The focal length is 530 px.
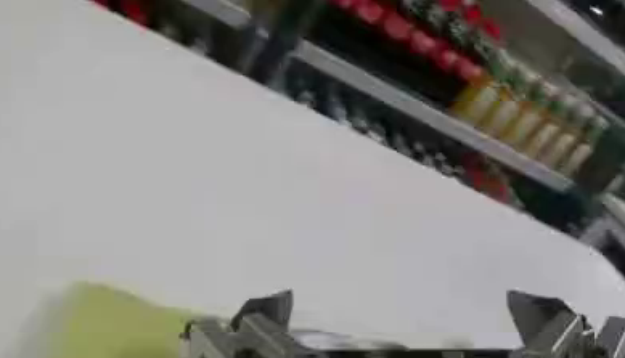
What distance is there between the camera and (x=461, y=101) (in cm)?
126.0

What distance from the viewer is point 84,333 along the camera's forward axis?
0.810 feet

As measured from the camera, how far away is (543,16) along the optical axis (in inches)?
58.56

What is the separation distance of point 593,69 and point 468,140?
571mm

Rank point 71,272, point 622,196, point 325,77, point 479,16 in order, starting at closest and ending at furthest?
point 71,272 < point 479,16 < point 325,77 < point 622,196

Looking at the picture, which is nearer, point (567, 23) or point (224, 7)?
point (224, 7)

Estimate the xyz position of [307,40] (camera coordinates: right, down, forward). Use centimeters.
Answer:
(-0.7, -28.1, 108.3)

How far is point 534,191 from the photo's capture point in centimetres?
155.1

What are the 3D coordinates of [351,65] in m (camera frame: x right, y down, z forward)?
(0.084, -0.241, 1.119)

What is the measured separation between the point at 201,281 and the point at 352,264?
136mm

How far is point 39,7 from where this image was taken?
0.47 m

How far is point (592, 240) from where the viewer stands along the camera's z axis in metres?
1.30

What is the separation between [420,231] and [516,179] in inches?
48.10

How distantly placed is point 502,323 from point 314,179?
0.21 metres

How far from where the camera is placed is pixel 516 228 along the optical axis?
0.68 m

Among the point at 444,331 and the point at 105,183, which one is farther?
the point at 444,331

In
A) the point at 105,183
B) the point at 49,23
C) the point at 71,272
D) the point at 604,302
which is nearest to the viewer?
the point at 71,272

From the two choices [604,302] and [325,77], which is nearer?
[604,302]

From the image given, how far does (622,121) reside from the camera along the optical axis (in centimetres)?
135.4

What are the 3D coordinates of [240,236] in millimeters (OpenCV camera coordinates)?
(-47, 39, 362)

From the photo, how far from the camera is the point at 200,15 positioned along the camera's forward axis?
1216 millimetres

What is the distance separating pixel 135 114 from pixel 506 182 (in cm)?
140.5

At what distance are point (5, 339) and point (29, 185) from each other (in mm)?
100
